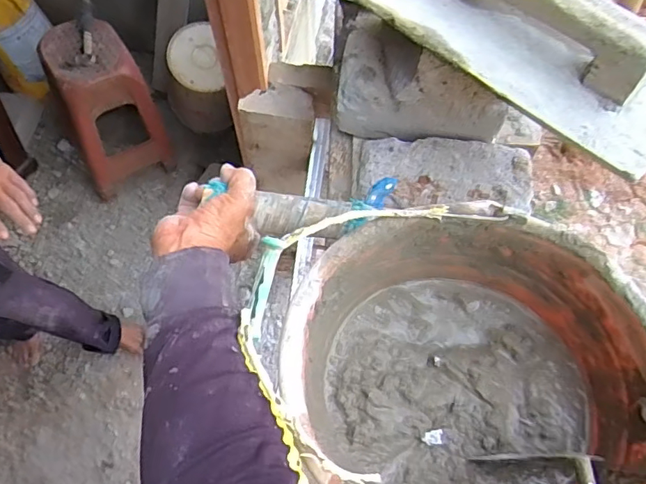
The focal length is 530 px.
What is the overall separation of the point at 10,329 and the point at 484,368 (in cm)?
178.5

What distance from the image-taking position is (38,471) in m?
1.702

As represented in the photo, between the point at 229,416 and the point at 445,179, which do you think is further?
the point at 445,179

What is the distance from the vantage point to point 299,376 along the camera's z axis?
407 millimetres

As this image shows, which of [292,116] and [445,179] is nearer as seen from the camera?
[445,179]

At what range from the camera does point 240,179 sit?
1.596ft

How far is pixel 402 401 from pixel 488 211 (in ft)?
0.581

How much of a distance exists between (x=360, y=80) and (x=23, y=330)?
1702 mm

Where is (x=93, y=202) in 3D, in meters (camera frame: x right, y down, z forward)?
(-0.921, -0.161, 2.067)

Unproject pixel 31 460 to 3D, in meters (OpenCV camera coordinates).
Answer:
(-0.976, 0.734, 1.716)

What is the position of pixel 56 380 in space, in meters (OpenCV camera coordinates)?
(-0.942, 0.491, 1.816)

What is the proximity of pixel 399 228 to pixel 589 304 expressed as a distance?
0.164 m

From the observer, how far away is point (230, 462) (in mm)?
327

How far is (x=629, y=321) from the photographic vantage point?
405mm

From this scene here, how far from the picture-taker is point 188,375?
1.193 ft

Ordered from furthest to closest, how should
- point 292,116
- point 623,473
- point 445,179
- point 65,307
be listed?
point 65,307 > point 292,116 > point 445,179 > point 623,473

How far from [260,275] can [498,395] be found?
0.231 metres

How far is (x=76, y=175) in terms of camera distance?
6.977ft

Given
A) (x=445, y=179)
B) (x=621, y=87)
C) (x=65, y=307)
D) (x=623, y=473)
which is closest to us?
(x=623, y=473)

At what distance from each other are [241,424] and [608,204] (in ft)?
6.255

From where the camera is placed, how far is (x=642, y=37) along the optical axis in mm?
411

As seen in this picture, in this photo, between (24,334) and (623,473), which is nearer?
(623,473)

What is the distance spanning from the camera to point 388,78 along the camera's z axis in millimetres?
598
